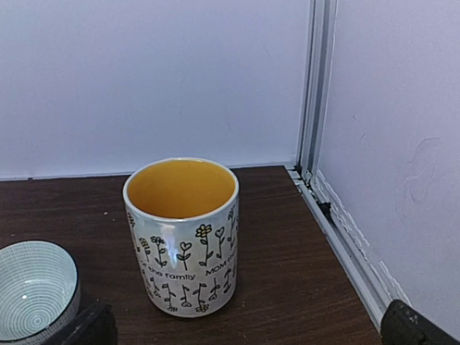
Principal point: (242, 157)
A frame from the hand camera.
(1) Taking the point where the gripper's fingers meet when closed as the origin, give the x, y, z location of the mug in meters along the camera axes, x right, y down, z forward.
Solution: (-0.056, -0.015, 0.182)
